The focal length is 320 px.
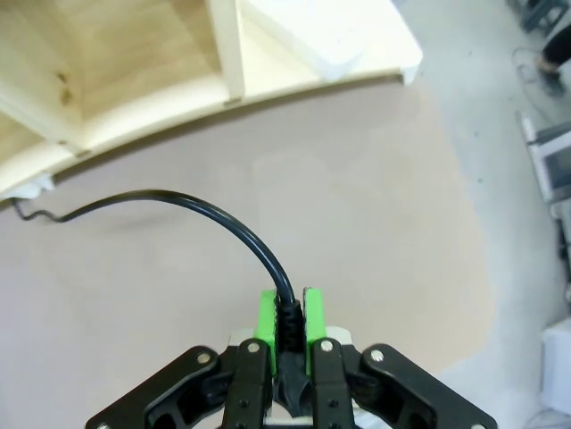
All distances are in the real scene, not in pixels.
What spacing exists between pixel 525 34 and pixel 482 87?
86.2cm

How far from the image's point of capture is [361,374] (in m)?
0.094

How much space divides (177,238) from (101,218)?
11.4 centimetres

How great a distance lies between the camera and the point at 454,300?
0.393 m

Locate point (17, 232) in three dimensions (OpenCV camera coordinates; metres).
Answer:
(-0.406, 0.015, 0.367)

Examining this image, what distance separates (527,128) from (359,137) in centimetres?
166.8

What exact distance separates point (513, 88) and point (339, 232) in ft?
6.114

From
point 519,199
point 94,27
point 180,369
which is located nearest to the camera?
point 180,369

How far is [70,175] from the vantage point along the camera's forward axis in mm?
383

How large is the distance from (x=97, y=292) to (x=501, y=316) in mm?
1652

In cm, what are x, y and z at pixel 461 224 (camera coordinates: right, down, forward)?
(24.6, 0.3, 40.6)

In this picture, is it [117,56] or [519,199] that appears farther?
[519,199]

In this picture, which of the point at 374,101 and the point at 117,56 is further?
the point at 374,101

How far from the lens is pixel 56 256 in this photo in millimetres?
369

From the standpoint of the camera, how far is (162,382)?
0.276 feet

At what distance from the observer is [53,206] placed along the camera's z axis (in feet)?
1.235

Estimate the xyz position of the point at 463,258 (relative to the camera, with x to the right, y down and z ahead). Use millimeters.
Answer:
(247, 50, 400)

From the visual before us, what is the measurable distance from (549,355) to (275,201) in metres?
1.859

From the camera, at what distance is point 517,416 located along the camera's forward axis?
1.232 m

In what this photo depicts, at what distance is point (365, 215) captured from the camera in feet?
1.309

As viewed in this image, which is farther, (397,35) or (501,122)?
(501,122)

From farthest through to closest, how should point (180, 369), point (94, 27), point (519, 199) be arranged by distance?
point (519, 199) > point (94, 27) > point (180, 369)

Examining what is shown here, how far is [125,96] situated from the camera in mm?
329
